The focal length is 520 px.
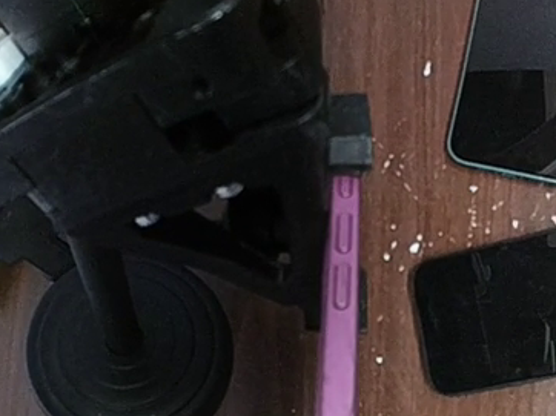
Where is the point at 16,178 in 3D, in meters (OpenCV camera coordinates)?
(-0.045, -0.006, 0.081)

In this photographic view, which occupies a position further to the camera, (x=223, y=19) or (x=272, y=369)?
(x=272, y=369)

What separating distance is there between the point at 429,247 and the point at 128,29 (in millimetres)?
214

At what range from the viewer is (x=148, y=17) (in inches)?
3.04

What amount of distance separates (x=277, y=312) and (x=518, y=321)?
13.2 cm

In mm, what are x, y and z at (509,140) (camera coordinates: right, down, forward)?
(119, -37, 248)

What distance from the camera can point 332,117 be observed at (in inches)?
4.91

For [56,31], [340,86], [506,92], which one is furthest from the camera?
[340,86]

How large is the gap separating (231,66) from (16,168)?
4.1 centimetres

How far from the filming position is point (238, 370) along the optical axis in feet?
0.955

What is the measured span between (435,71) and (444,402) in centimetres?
18.2

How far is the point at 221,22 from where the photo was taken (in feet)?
0.210

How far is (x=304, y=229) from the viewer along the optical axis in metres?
0.115

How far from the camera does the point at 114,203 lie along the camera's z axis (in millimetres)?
87

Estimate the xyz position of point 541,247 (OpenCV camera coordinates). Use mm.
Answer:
(128, 18, 228)

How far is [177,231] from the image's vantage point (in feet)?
0.387

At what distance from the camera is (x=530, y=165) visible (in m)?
0.240

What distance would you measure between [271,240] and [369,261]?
15.4cm

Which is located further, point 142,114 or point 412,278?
point 412,278

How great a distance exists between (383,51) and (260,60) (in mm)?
248

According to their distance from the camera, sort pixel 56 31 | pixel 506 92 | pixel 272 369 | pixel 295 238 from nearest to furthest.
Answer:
pixel 56 31, pixel 295 238, pixel 506 92, pixel 272 369

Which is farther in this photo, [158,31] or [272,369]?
[272,369]

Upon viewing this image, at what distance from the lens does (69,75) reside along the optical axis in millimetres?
77
